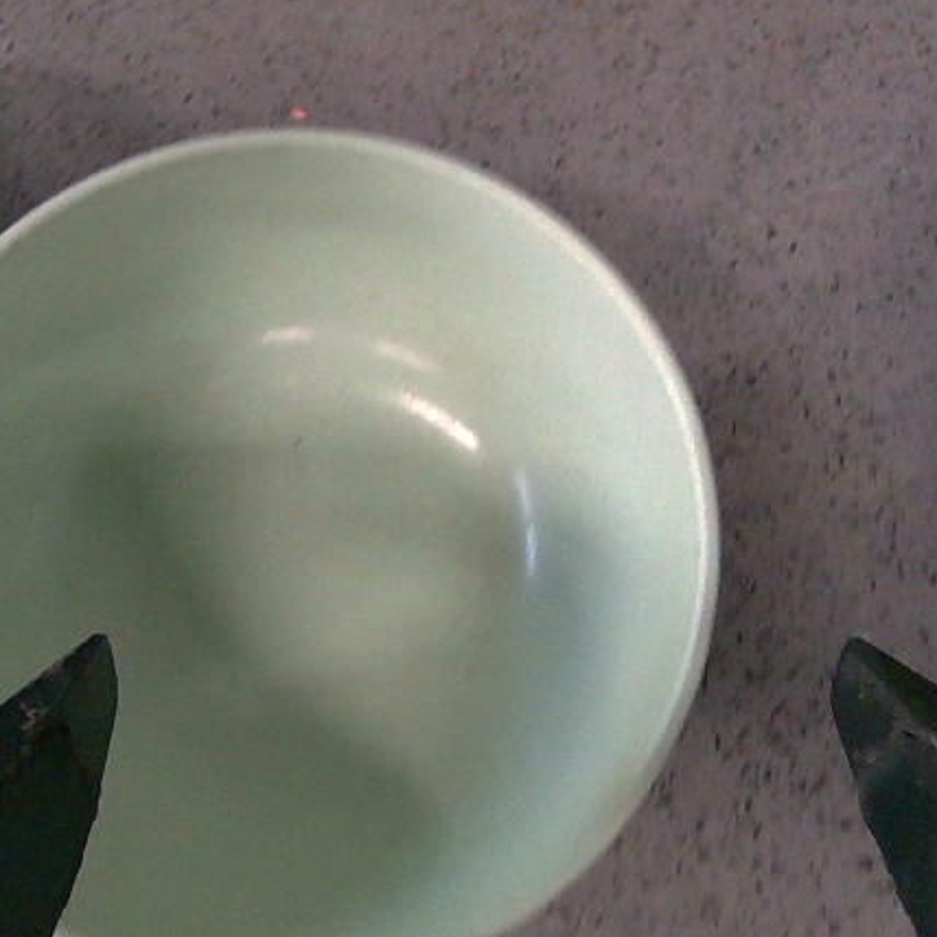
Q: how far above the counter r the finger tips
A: The tips are 80 mm up.
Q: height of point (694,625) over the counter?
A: It's 57 mm up.
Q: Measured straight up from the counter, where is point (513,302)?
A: Its height is 43 mm.
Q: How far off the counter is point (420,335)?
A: It's 22 mm up.
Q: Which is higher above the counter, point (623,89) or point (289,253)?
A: It's point (289,253).
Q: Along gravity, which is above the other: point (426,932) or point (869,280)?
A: It's point (426,932).
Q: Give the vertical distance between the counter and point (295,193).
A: Its height is 50 mm.
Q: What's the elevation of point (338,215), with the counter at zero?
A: It's 45 mm up.
